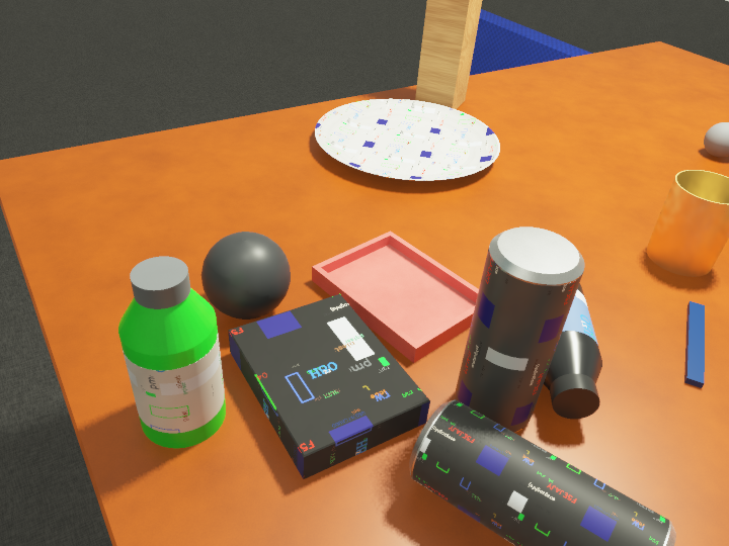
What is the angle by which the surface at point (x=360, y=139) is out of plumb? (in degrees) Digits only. 90
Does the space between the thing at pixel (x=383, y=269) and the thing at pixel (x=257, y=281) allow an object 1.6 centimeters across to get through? yep
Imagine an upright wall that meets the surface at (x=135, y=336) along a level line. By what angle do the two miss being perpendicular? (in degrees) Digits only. 59
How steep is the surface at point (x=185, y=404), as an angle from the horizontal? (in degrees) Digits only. 90
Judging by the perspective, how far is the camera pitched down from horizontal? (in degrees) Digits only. 38
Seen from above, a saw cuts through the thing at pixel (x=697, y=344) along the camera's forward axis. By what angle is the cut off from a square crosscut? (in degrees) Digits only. 66
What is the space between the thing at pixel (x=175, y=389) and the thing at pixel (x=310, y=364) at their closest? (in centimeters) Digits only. 2.0
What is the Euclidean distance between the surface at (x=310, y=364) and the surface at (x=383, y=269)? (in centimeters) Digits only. 14.6
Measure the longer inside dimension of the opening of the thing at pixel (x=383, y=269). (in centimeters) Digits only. 11.2
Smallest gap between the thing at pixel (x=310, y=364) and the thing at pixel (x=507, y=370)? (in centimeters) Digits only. 2.3
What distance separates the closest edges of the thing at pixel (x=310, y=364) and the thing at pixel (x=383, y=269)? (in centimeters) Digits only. 1.1
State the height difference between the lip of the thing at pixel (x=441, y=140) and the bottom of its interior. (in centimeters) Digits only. 1.2
